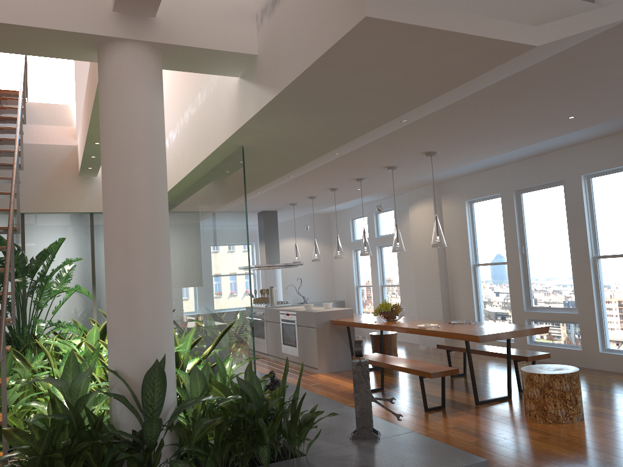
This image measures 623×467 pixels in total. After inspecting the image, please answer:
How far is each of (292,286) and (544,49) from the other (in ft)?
31.7

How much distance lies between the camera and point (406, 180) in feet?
24.0

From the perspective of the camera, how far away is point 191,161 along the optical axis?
4510 mm

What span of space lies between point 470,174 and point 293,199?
2739 millimetres

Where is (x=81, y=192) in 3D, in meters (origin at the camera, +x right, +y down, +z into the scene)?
(-2.79, -0.50, 6.55)

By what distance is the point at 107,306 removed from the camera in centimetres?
269

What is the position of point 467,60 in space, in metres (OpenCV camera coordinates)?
(0.72, -0.79, 2.47)

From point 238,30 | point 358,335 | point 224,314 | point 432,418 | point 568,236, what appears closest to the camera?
point 238,30

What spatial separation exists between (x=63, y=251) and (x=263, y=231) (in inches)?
147

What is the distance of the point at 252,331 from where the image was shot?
3.67 meters

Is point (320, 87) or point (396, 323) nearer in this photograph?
point (320, 87)

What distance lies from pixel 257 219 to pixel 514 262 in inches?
203

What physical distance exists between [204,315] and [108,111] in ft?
8.26

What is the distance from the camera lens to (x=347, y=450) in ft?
9.64

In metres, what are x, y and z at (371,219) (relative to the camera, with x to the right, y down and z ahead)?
(1.21, -0.28, 10.89)

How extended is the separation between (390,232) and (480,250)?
7.95ft

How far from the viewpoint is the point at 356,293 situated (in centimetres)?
1157

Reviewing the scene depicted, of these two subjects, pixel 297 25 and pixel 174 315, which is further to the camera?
pixel 174 315

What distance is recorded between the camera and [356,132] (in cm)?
363

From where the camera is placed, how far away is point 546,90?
381 centimetres

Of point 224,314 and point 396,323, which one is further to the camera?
point 396,323

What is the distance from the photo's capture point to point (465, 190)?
841 centimetres

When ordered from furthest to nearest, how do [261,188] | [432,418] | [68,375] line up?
[261,188] → [432,418] → [68,375]
